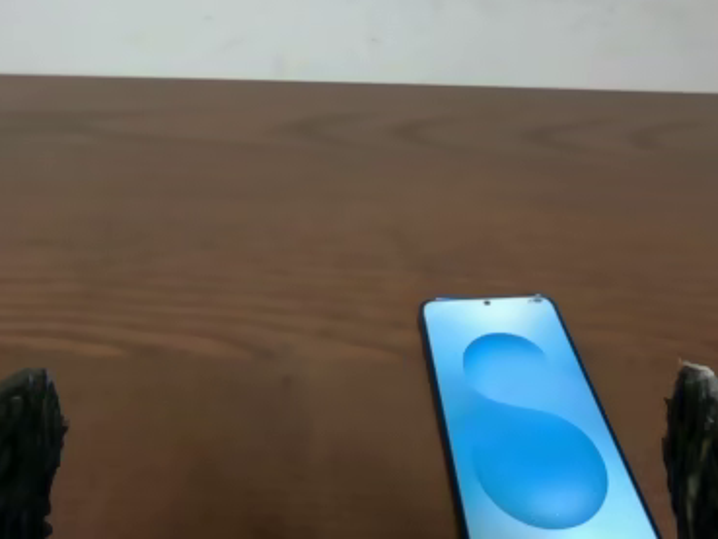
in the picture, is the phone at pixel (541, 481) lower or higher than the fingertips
Lower.
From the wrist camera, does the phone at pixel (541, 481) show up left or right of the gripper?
Right.
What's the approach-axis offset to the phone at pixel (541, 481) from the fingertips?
Around 4.2 inches.
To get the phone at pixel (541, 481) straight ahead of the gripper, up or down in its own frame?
Down.
